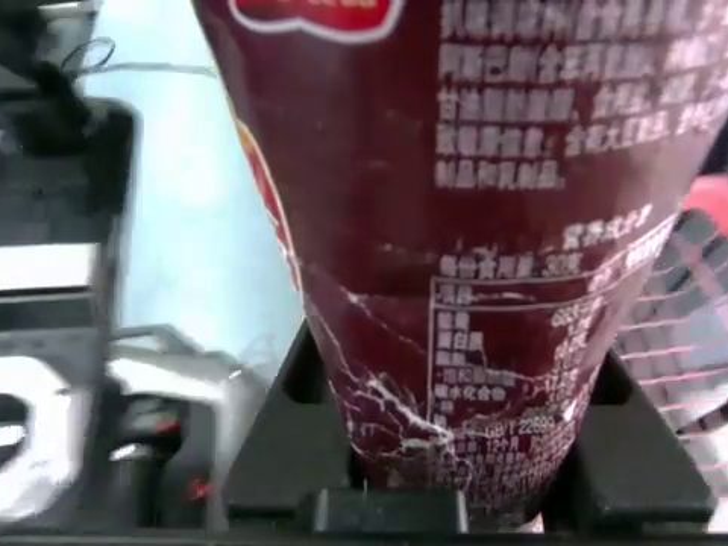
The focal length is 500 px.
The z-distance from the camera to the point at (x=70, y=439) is 43.0 cm.
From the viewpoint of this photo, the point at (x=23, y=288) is 47.3 cm away.
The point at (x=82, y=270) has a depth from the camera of 48.6 cm.
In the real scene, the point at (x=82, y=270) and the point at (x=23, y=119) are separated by 15.7 cm, point to point.
